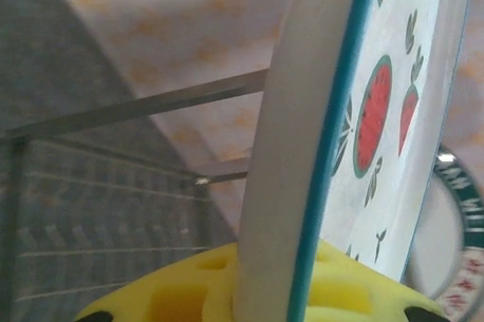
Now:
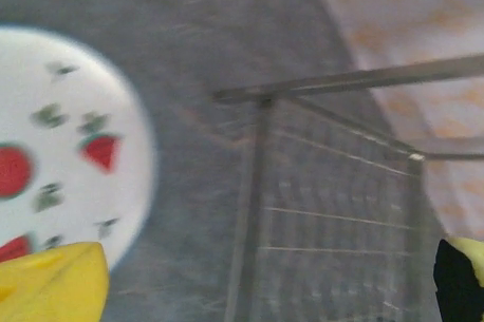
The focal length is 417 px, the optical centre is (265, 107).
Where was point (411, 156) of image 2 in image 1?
[198, 181]
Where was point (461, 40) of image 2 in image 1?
[222, 74]
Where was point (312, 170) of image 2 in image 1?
[87, 208]
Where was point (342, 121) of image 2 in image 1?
[117, 156]
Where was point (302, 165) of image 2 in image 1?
[75, 204]
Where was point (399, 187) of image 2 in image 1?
[189, 211]
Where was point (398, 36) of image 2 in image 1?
[170, 72]
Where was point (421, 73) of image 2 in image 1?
[146, 106]
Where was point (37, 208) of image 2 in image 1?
out of view
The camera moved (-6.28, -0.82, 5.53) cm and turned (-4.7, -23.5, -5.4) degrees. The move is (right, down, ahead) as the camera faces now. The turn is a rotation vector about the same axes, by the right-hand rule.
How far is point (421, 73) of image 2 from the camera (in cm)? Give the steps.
In image 1: (146, 106)
Lens distortion: small
With the camera's turn undone = (146, 106) rotated by (4.7, 23.5, 5.4) degrees = (322, 69)
Shift in x = 322 − 421 = -99 px
Pixels from centre = 322 − 265 = 57 px
Depth = (focal length × move right − pixels from centre × move ahead) ÷ shift = (417 × (-6.28) − 57 × 5.53) ÷ (-99) = (-2618.76 − 315.21) ÷ (-99) = -2933.97 ÷ (-99) = 29.6 cm
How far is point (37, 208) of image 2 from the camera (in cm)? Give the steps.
In image 1: out of view, so can't triangulate
Depth by eye ≈ 29.9 cm
